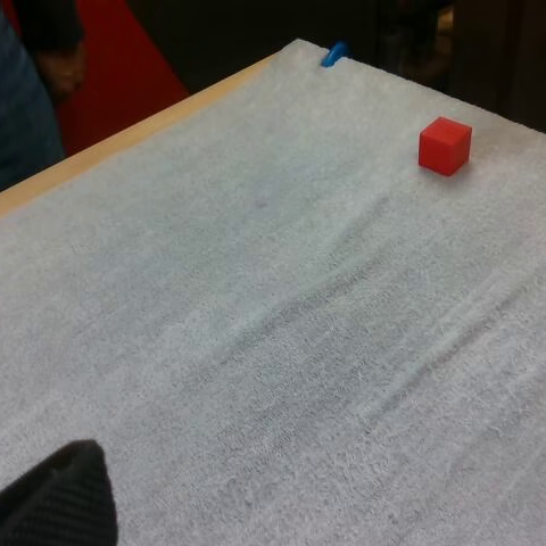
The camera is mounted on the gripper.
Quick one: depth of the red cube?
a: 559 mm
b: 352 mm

a: 559 mm

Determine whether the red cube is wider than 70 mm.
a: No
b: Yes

a: No

